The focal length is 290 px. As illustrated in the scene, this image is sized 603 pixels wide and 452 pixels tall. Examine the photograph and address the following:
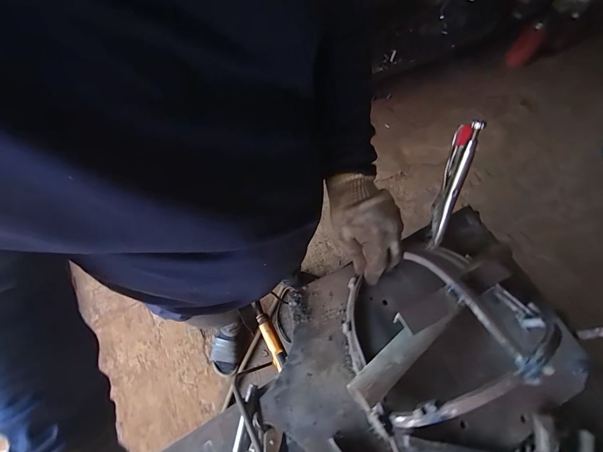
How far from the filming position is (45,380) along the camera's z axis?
272mm

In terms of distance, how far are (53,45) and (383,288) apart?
40.9 centimetres

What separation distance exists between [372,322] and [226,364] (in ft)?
2.809

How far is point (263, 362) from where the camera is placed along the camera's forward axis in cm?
109.6

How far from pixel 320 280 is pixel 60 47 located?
0.344 m

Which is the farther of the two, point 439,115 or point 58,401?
point 439,115

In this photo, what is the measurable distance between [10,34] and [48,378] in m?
0.291

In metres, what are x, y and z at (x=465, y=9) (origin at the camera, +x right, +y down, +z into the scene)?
(0.923, -1.212, 1.580)

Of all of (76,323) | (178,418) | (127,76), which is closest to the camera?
(127,76)

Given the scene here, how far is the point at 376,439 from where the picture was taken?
0.328 meters

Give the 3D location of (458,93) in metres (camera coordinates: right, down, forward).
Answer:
(0.987, -0.831, 1.774)

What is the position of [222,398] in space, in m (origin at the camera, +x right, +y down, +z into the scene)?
(-0.279, 0.610, 1.030)

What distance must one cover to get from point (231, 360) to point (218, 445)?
507 mm

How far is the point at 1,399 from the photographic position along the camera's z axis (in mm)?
257

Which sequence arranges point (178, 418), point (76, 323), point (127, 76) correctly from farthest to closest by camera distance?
point (178, 418) > point (76, 323) > point (127, 76)

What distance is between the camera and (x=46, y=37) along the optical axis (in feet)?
0.420

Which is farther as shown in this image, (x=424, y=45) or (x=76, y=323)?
(x=424, y=45)

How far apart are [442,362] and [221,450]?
46.7 centimetres

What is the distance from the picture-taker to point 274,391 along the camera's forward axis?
0.342m

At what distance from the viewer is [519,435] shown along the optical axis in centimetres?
34.7

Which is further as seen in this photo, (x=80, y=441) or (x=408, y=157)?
(x=408, y=157)

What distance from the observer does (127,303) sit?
1.149 meters

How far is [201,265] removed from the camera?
280 millimetres
